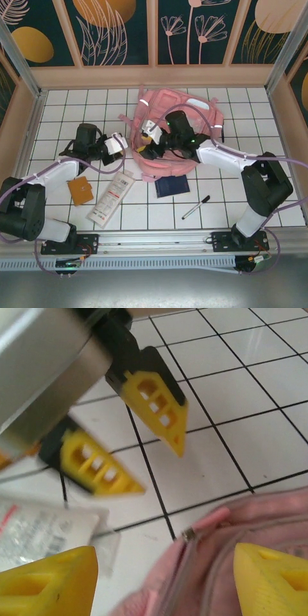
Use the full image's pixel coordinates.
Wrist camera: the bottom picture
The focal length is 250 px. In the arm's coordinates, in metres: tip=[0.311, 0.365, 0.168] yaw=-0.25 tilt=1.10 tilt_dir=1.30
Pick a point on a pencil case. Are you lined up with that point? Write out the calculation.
Pencil case: pixel (12, 527)
Spot straight below the gripper: (161, 596)
Error right in the image ~ -0.147 m
Error up in the image ~ 0.073 m
Image right, in the arm's axes = (cos(yaw), sin(yaw)) = (cos(-0.25), sin(-0.25)) = (0.969, -0.247)
Image up, in the arm's axes = (-sin(yaw), cos(yaw)) = (0.247, 0.969)
Move = error right * image right + error up * image up = -0.147 * (0.969, -0.247) + 0.073 * (0.247, 0.969) = (-0.124, 0.107) m
New position = tip + move = (0.311, 0.365) + (-0.124, 0.107) = (0.187, 0.472) m
Length of the move = sqrt((-0.124)**2 + 0.107**2) = 0.164 m
Lined up (within 0.02 m)? 0.164 >= 0.02, so no
